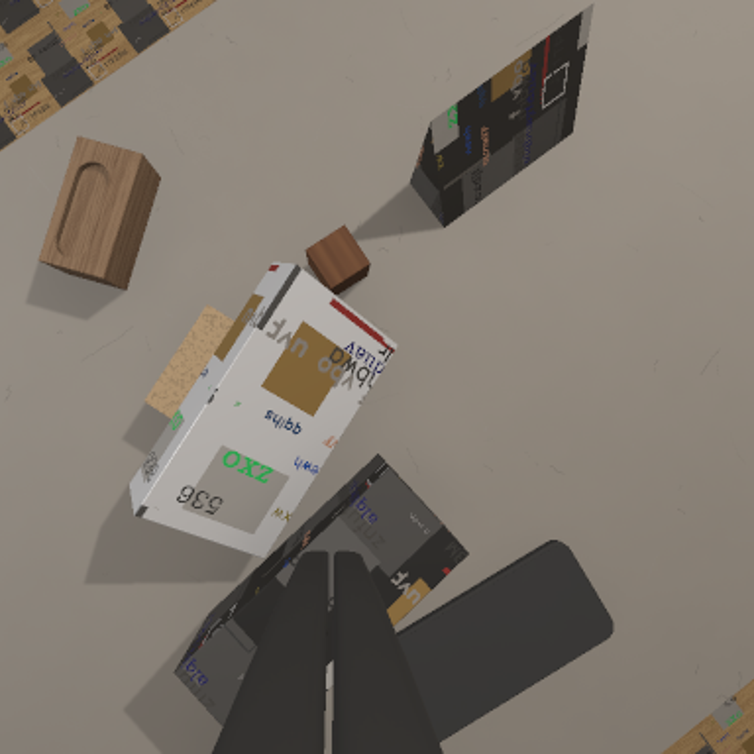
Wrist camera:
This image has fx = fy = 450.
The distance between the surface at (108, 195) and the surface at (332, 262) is 14.8 centimetres.
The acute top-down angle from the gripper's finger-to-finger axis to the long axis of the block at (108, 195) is 75 degrees.
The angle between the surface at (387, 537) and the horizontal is 0 degrees.
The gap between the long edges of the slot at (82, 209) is 2.1 centimetres.
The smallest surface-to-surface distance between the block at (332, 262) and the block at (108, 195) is 11.6 centimetres.
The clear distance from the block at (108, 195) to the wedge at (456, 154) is 17.5 centimetres.
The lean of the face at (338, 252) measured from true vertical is 90 degrees.
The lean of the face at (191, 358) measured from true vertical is 90 degrees.
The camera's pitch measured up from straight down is 6 degrees.
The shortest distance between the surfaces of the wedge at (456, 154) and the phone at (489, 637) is 22.8 centimetres.
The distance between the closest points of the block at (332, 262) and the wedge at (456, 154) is 6.2 centimetres.
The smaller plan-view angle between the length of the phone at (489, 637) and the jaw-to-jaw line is 31 degrees.
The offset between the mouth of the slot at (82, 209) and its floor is 0.5 centimetres.
